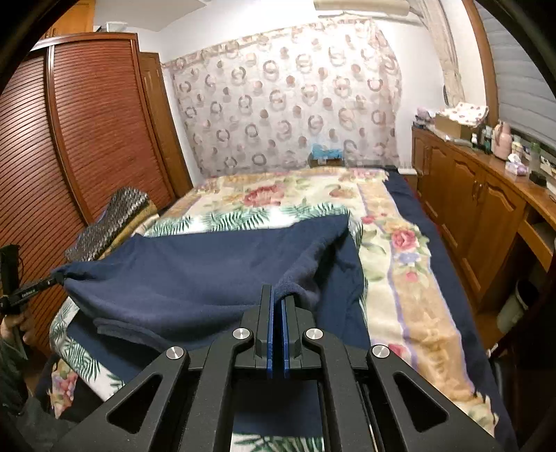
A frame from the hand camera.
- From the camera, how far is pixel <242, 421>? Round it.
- Measured from the camera, pixel <242, 421> is 14 centimeters away.
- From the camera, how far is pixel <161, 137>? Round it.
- Measured from the camera, pixel <161, 137> is 126 centimeters away.
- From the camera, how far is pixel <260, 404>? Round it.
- Measured from the camera, pixel <260, 404> is 15 centimeters away.
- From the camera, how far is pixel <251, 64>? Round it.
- Measured from the camera, pixel <251, 64> is 151 centimeters away.
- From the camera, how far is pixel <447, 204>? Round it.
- Measured from the camera, pixel <447, 204> is 113 centimeters away.
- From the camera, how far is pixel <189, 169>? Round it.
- Measured from the camera, pixel <189, 169> is 236 centimeters away.
